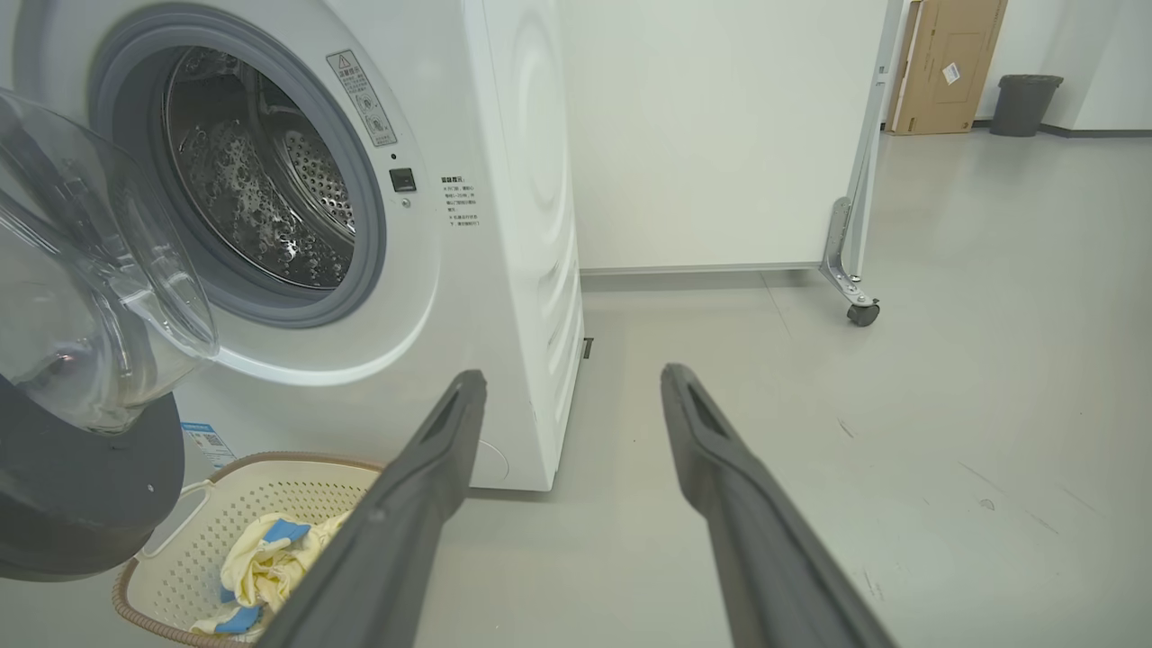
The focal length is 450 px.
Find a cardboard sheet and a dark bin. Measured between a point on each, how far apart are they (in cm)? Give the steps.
Cardboard sheet: at (946, 62), depth ≈ 226.8 cm
Dark bin: at (1027, 104), depth ≈ 226.0 cm
Gap in the image plane ≈ 50.2 cm
Depth gap = 226.8 - 226.0 = 0.8 cm
Distance = √(gap in the image plane² + depth gap²) = √(50.2² + 0.8²) = 50.2 cm
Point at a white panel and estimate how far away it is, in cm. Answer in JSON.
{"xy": [721, 135], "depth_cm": 93.5}
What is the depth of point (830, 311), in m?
1.00
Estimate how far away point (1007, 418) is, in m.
0.69
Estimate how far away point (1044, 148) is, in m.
2.01
